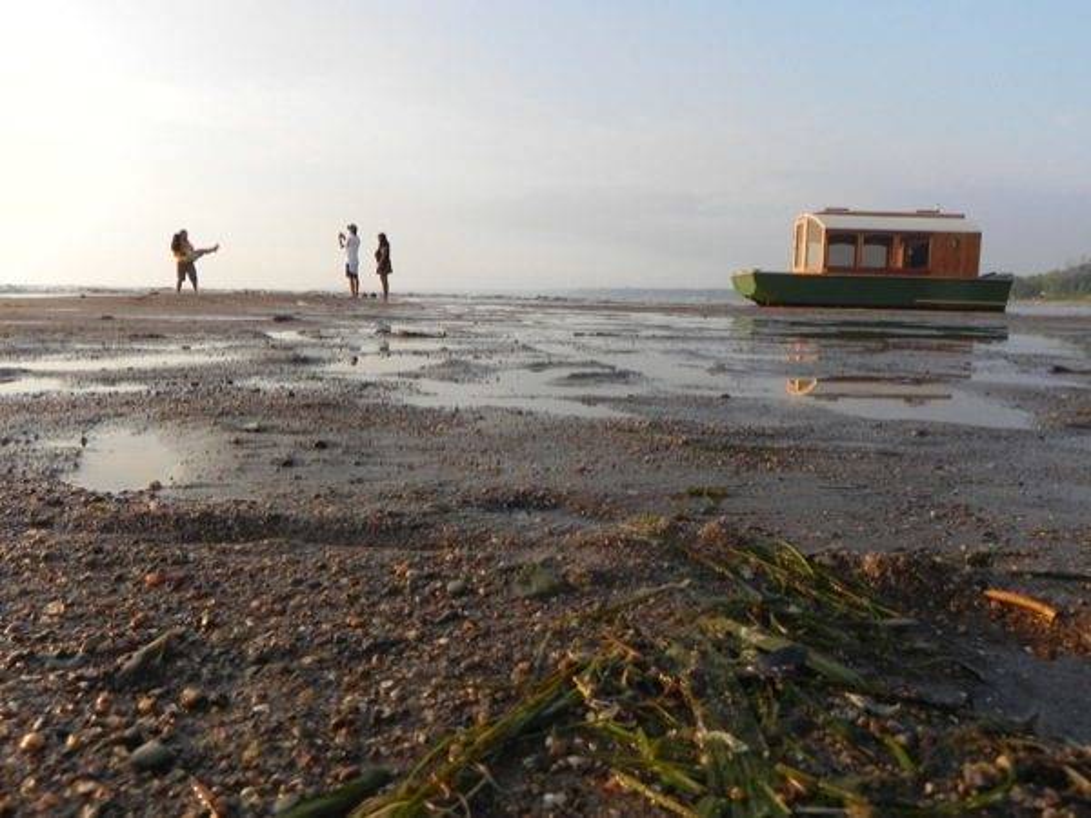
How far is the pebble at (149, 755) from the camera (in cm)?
174.9
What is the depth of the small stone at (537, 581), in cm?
265.9
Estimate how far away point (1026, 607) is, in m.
2.604
